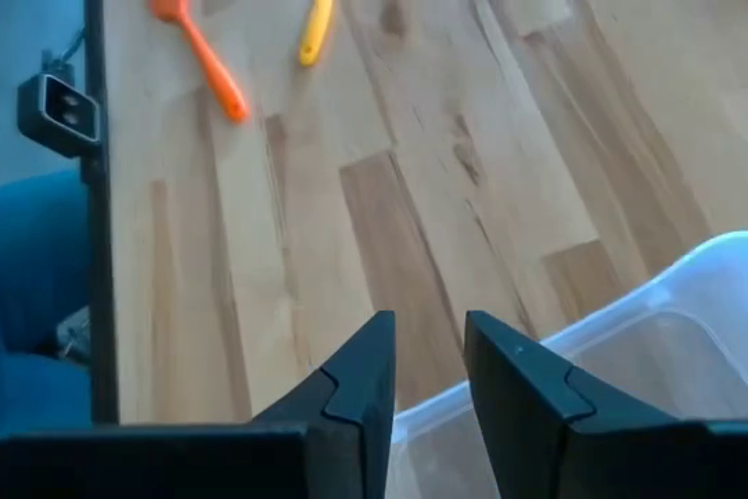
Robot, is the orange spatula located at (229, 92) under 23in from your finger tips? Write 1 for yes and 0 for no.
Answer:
1
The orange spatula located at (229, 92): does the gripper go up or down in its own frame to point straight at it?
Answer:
Up.
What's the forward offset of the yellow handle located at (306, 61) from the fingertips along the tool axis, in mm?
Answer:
256mm.
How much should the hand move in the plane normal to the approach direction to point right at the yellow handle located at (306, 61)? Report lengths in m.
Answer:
0.074m to the left, 0.070m up.
